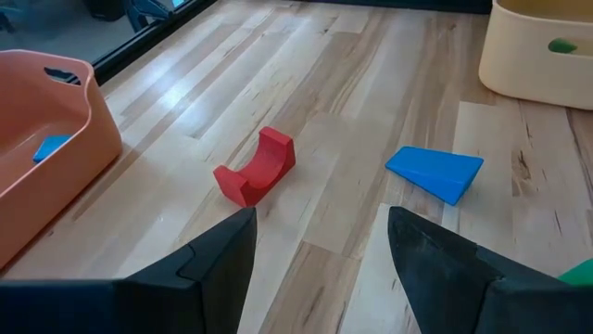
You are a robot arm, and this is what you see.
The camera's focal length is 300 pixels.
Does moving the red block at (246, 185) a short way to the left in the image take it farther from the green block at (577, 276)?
yes

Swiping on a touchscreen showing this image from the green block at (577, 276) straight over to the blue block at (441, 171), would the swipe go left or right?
left

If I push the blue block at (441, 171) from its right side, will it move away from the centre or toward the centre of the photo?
toward the centre

